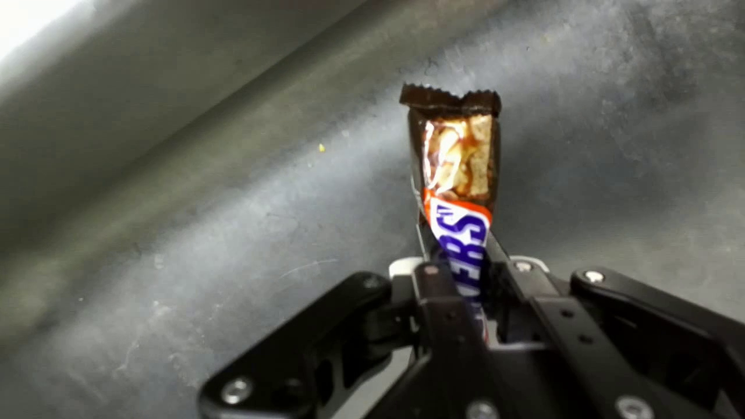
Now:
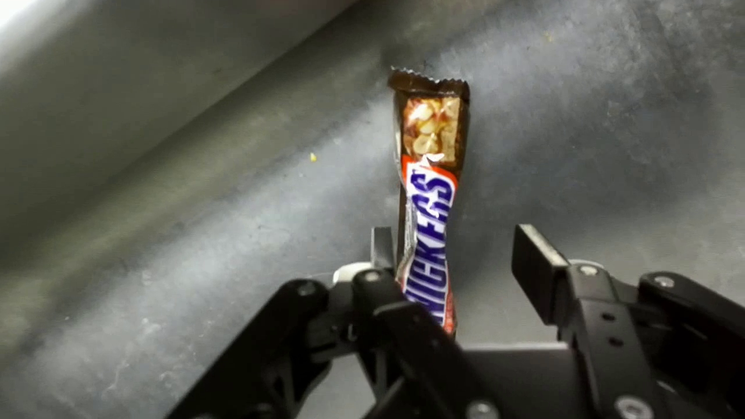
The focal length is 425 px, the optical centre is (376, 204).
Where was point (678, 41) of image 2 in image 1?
[668, 43]
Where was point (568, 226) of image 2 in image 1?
[563, 218]
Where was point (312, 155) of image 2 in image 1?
[320, 145]
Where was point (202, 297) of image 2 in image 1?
[211, 281]
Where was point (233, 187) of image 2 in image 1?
[244, 175]
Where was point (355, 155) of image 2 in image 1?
[362, 147]
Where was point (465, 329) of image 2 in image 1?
hidden
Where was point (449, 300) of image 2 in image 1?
hidden
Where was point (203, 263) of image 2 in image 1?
[214, 248]
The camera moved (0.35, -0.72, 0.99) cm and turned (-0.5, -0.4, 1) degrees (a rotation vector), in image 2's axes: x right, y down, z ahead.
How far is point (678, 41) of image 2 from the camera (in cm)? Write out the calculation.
In image 1: (668, 43)
Lens distortion: small
With the camera's turn undone = (668, 43) rotated by (0.5, 0.4, -1) degrees = (670, 33)
Shift in x = 670 - 678 = -8 px, too small to triangulate
Estimated depth ≈ 18.1 cm
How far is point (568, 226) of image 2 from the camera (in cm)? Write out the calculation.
In image 1: (563, 218)
Lens distortion: small
With the camera's turn undone = (563, 218) rotated by (0.5, 0.4, -1) degrees = (567, 211)
Shift in y = 211 - 226 = -15 px
Pixels from centre = 211 - 204 = 7 px
Depth = (focal length × move down - pixels from centre × move ahead) / shift = (425 × (-0.72) - 7 × 0.99) / (-15) = (-306 - 6.93) / (-15) = -312.93 / (-15) = 20.9 cm
